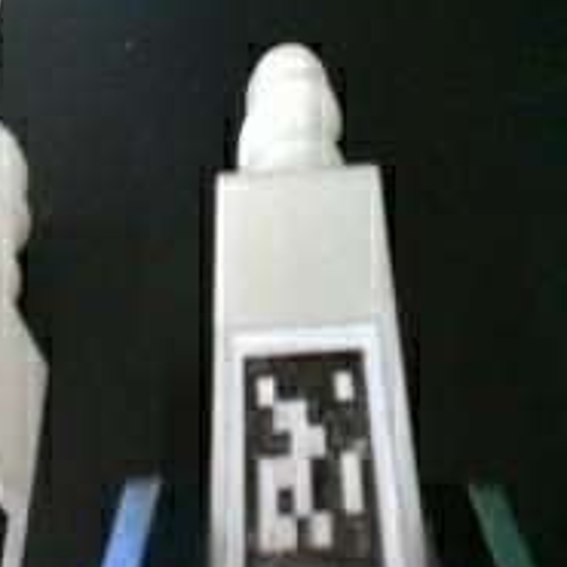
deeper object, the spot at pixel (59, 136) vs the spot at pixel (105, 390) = the spot at pixel (59, 136)
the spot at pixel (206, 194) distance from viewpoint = 12.8 cm
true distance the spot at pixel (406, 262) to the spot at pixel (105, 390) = 7.3 cm
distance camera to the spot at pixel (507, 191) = 12.3 cm
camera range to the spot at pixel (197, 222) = 12.5 cm
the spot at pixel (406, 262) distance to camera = 11.8 cm
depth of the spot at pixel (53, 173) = 13.4 cm
